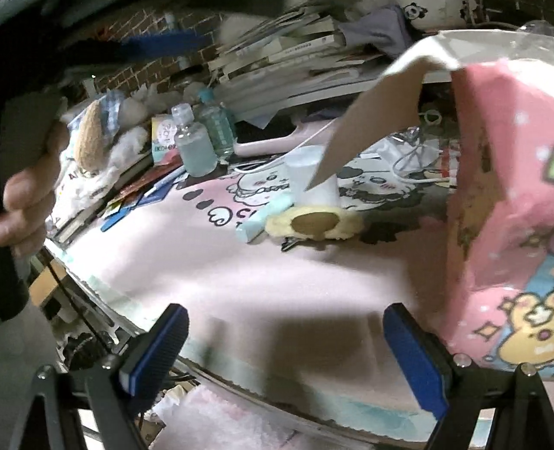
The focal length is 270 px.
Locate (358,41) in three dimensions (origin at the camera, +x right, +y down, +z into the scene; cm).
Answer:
(11.0, -25.5, 28.9)

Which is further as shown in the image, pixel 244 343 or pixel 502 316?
pixel 244 343

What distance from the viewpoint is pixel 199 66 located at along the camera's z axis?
59.2 cm

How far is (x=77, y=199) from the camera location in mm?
322

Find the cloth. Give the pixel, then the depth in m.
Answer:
(244, 268), 0.196 m

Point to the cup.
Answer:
(307, 177)

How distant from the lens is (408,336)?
0.085m

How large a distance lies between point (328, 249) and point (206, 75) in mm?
640

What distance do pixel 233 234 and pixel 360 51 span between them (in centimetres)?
32.1

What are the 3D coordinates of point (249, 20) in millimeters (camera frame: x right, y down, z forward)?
(-57, -399, 400)

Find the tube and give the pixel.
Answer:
(264, 218)

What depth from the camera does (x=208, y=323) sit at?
163 millimetres

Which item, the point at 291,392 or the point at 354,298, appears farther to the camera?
the point at 354,298

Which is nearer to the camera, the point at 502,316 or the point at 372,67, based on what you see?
the point at 502,316

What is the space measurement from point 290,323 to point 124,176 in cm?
40.0

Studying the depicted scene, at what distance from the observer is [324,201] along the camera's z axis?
21.2cm

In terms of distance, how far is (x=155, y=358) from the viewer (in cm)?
8.0

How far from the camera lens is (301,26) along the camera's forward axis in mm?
340

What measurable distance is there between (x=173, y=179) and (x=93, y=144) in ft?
0.470

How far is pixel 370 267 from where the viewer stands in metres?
0.165
